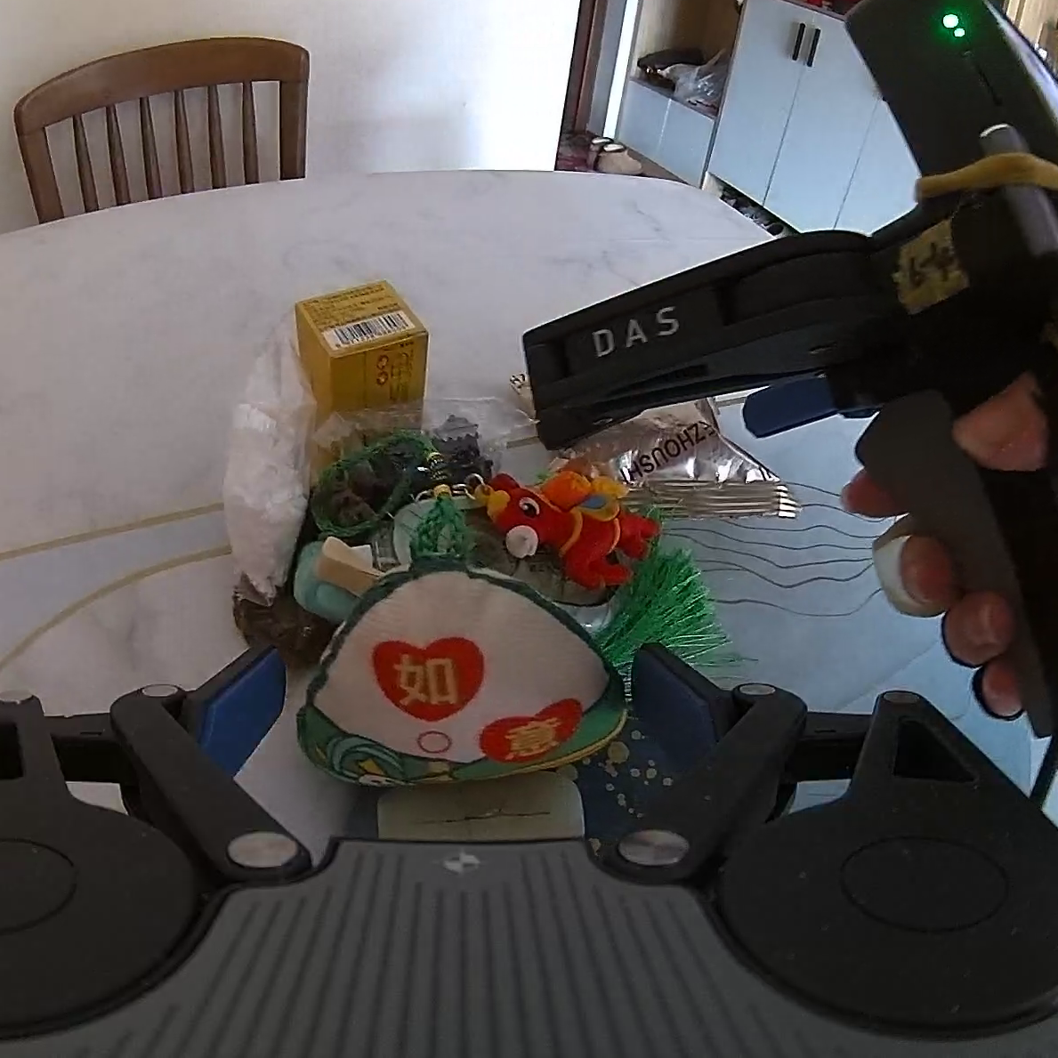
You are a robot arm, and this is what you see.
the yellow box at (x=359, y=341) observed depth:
18 cm.
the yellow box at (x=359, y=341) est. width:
4 cm.
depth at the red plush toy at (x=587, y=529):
19 cm.
